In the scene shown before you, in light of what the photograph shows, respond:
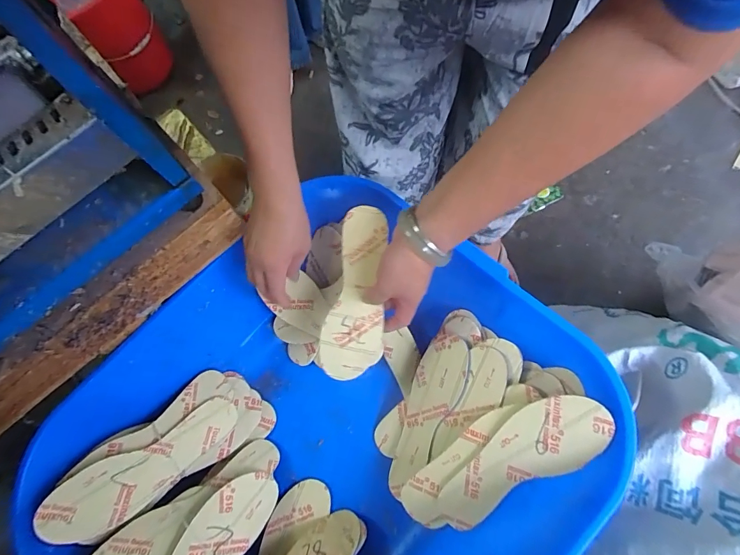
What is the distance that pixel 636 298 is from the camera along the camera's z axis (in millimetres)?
1002

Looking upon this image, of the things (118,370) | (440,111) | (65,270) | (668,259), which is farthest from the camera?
(668,259)

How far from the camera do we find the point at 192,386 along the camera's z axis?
0.562 meters

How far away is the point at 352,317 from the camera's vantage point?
18.66 inches

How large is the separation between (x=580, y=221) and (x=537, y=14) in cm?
82.6

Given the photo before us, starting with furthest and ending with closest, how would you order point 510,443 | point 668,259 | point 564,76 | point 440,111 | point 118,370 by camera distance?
point 668,259, point 440,111, point 118,370, point 510,443, point 564,76

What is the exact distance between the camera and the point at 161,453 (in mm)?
508

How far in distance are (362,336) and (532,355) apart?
21.0 centimetres

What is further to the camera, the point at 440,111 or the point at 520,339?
the point at 440,111

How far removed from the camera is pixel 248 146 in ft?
1.266

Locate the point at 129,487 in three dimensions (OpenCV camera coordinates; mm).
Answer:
(-297, 260, 480)

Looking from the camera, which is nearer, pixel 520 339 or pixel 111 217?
pixel 111 217

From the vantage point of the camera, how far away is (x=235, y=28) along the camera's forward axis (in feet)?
1.090

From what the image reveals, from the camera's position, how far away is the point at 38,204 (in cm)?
34.0

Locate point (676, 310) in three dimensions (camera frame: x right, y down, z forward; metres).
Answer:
(0.570, 0.061, 0.722)

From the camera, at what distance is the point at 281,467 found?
1.878 feet

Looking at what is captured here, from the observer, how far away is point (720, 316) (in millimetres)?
621

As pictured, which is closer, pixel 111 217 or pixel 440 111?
pixel 111 217

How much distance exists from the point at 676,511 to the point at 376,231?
463 millimetres

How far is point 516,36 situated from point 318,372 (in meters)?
0.526

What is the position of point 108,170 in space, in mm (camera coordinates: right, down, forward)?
(-247, -101, 366)

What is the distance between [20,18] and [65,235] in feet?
0.671

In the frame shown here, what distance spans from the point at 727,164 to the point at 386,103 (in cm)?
112.7
